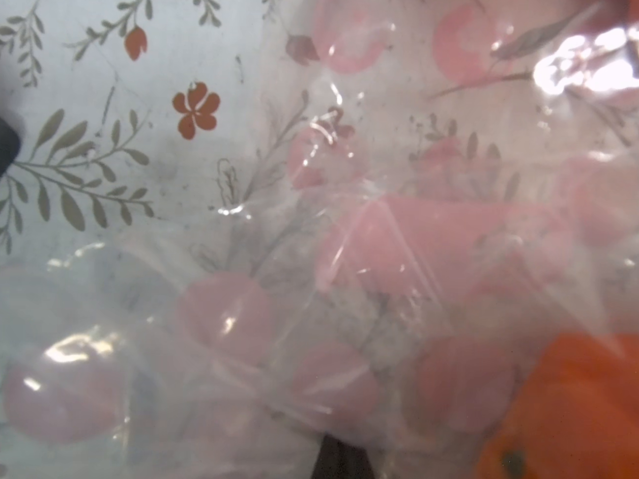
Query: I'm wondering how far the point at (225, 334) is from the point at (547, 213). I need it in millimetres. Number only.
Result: 103
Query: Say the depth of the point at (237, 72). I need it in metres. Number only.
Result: 0.113
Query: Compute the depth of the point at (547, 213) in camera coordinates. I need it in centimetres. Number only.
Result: 9.5
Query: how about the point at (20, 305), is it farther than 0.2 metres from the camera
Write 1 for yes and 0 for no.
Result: 0
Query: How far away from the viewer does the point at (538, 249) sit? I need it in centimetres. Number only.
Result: 9.4
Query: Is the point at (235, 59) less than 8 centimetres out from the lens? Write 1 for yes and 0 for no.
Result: 0
